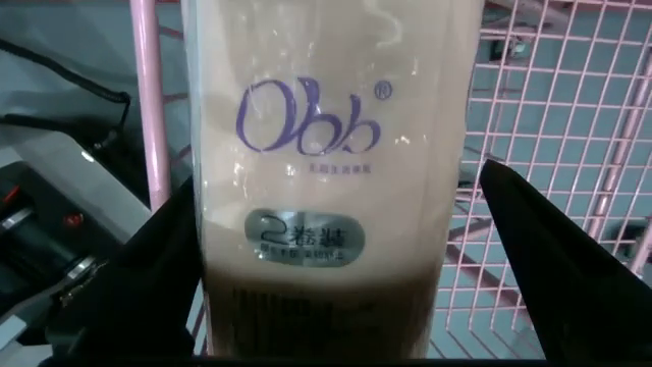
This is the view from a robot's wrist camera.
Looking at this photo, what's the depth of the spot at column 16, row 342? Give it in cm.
69.1 cm or so.

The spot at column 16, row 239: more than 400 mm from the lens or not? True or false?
True.

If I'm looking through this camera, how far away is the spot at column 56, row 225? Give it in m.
I'd estimate 0.637 m.

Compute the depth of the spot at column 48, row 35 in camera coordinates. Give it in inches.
Approximately 28.4 in.

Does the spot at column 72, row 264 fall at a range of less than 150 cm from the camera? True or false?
True.

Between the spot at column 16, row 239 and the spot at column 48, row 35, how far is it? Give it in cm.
About 43.7 cm apart.

